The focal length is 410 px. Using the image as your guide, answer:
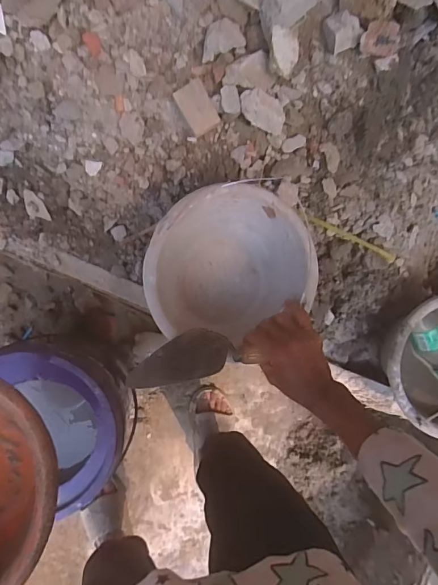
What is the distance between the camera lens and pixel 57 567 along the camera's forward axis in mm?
1060

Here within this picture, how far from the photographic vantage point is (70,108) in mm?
690

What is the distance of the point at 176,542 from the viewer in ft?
3.57

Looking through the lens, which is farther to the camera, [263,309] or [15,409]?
[263,309]

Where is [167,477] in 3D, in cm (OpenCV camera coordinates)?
(-13.6, 49.2, 109.3)

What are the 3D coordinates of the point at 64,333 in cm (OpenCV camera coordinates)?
(-39.4, 10.3, 104.9)

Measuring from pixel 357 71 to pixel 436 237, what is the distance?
0.38 m

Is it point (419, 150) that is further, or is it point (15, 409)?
point (419, 150)

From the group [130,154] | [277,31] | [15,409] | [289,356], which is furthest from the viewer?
[130,154]

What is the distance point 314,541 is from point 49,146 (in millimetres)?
720

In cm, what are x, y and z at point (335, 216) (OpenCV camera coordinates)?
(21.4, -14.0, 75.4)

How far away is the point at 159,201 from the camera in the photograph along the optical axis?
74.6 centimetres

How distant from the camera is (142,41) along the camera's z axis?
2.164ft

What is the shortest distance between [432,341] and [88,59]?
75.4 cm

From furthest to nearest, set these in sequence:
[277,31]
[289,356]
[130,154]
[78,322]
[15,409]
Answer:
[78,322] → [130,154] → [277,31] → [289,356] → [15,409]

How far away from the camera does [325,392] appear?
1.745 ft

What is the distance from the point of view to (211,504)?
0.61 m

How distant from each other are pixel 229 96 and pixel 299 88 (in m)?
0.12

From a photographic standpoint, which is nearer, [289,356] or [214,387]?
[289,356]

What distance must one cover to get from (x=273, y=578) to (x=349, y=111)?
702 millimetres

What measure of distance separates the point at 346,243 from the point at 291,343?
1.021 ft

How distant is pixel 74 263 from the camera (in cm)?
76.8

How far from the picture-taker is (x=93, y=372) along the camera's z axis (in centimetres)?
72.5
